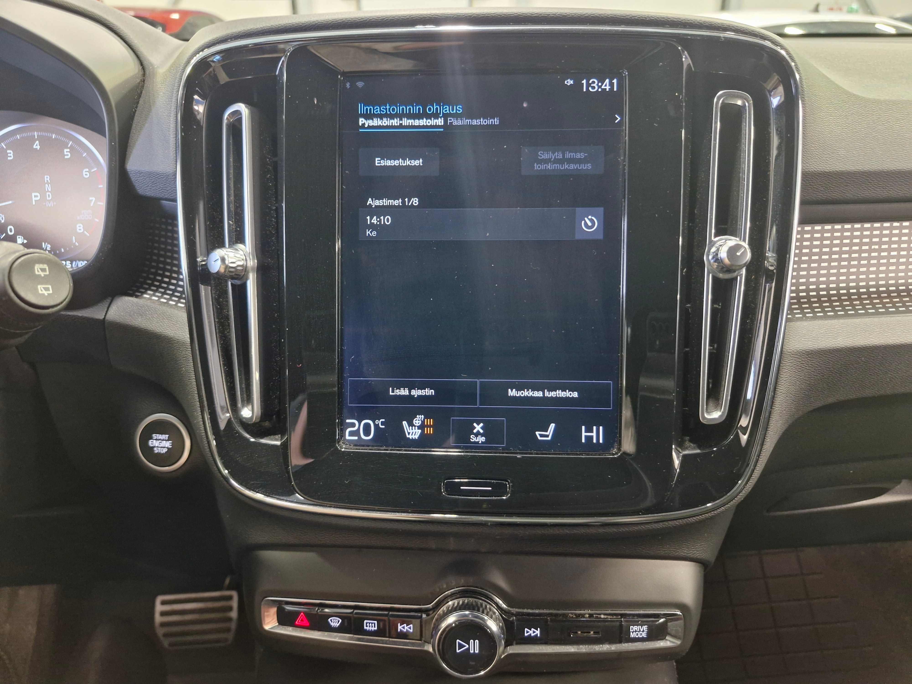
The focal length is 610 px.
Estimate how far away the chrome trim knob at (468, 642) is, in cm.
31.2
